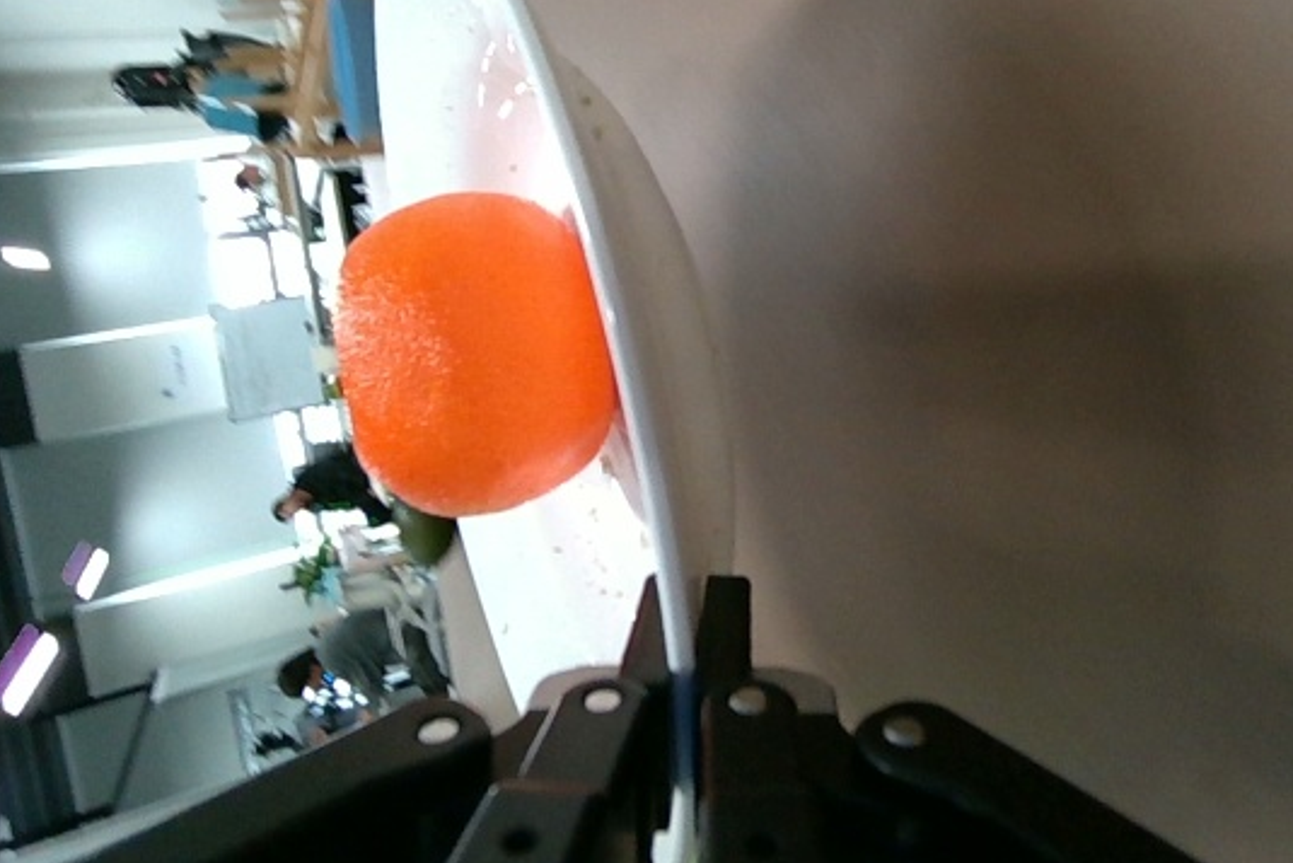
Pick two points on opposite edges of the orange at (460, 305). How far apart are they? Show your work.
Actual size ≈ 6.7 cm
Edge pixels: (436, 196), (506, 505)
Size in pixels = √((506 − 436)² + (505 − 196)²) = 317 px
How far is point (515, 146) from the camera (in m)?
0.242
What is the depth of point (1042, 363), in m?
0.193
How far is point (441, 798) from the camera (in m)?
0.104
